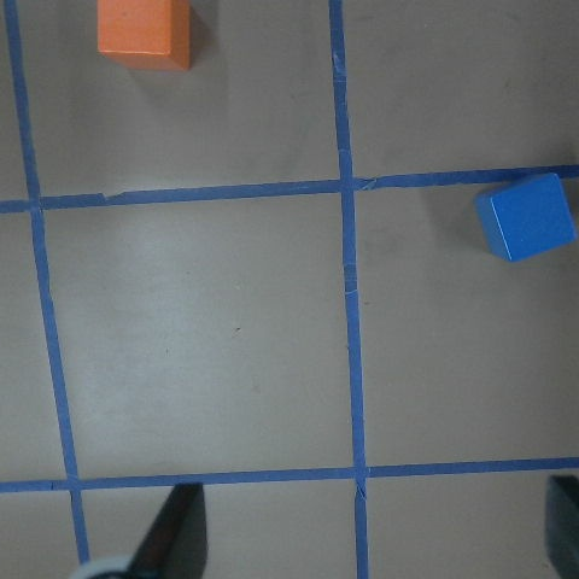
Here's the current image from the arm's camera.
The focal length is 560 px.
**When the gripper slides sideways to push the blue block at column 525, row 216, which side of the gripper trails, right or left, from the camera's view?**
left

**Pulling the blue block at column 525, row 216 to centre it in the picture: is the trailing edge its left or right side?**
right

